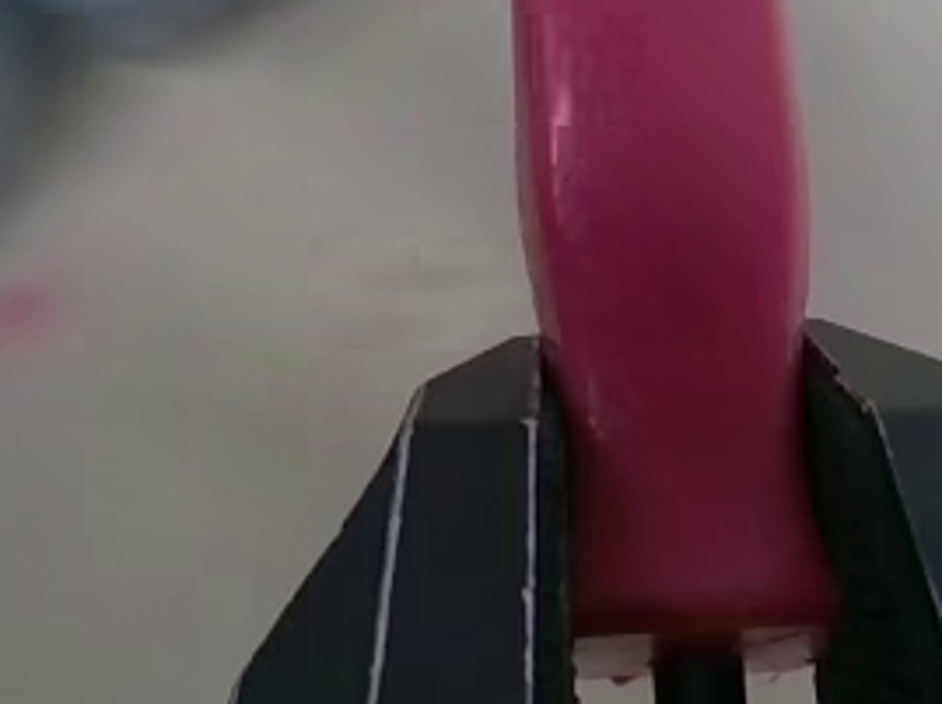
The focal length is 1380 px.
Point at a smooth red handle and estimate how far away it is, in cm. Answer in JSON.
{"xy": [660, 169], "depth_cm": 8.9}
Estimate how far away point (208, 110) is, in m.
0.172
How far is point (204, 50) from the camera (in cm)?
17.1
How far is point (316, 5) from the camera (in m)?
0.176
